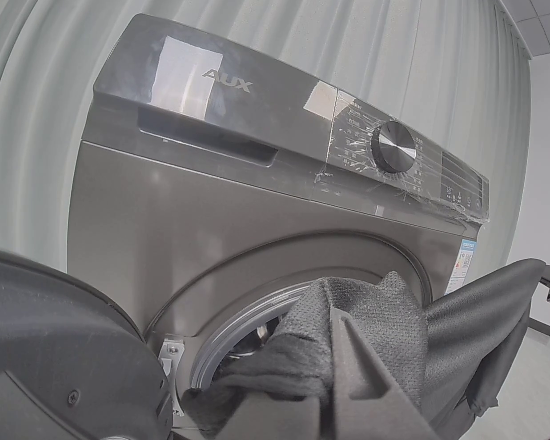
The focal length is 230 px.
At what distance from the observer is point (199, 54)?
6.55 inches

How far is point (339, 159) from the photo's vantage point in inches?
8.34

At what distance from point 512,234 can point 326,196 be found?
2.548 m

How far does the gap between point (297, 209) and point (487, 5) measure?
8.244ft

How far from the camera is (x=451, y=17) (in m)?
0.787

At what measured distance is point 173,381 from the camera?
0.237 meters

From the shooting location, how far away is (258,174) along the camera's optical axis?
8.02 inches

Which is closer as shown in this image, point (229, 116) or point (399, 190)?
point (229, 116)

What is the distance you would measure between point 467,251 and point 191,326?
0.451 m

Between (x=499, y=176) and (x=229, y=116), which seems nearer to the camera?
(x=229, y=116)

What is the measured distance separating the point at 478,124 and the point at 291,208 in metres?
1.591

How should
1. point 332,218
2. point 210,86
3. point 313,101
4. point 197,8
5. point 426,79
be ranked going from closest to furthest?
point 210,86
point 313,101
point 332,218
point 197,8
point 426,79

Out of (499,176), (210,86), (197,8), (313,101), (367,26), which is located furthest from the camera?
(499,176)

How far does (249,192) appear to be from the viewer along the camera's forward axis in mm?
207

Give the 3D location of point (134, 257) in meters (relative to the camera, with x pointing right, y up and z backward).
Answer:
(-0.126, -0.035, -0.197)

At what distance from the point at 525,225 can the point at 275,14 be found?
265.4 cm

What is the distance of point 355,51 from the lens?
71.5 cm

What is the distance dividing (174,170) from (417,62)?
1.185 metres

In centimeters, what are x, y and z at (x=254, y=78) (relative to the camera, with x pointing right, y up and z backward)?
(-2.3, 12.4, -18.2)

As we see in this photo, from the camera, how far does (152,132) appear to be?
17.5cm

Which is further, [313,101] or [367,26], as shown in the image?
[367,26]

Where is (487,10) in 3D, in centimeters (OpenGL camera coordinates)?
(168.3, 171.0, -87.5)

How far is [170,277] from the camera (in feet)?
0.691
